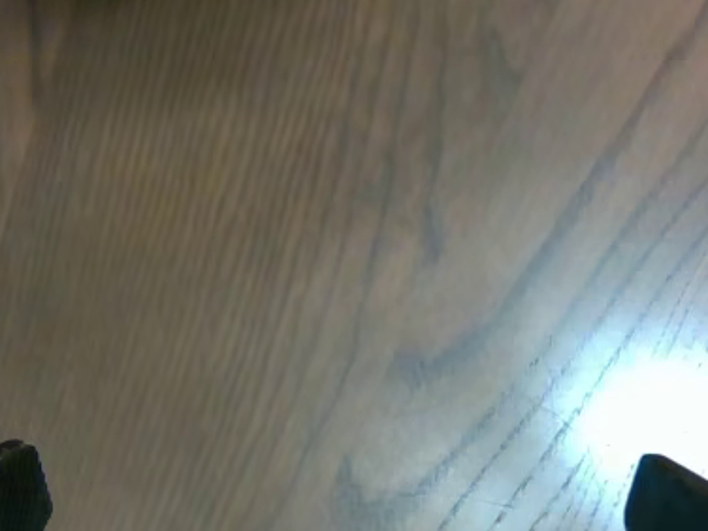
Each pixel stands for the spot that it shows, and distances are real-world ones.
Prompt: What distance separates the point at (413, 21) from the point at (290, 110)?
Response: 5.9cm

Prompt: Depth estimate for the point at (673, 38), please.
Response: 23.6cm

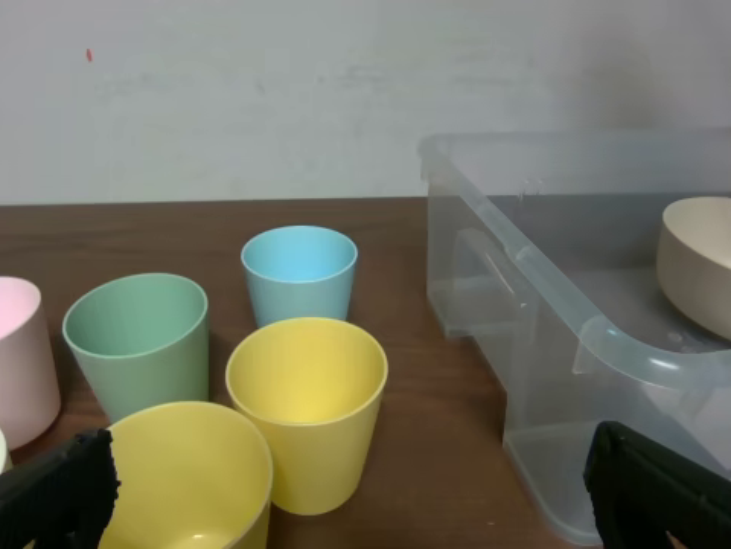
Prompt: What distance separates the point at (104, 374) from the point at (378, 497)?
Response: 16.0cm

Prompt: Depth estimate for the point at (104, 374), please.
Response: 24.3cm

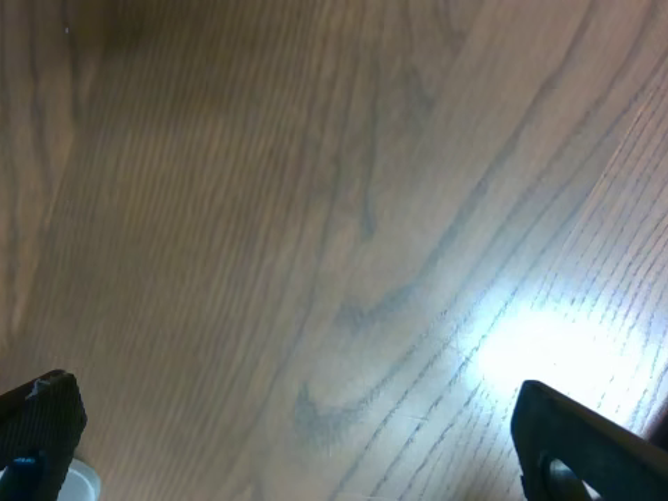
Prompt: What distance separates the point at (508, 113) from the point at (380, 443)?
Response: 20.6cm

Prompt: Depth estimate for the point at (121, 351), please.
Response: 27.3cm

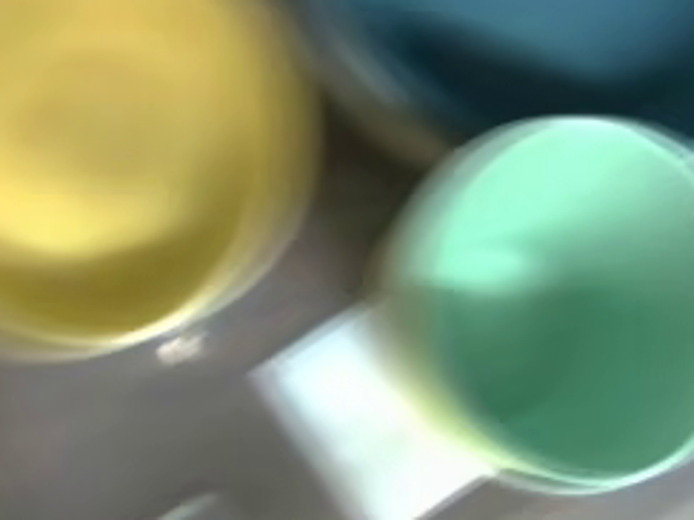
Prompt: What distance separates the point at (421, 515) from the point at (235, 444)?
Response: 6.7cm

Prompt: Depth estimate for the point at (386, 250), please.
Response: 32.4cm

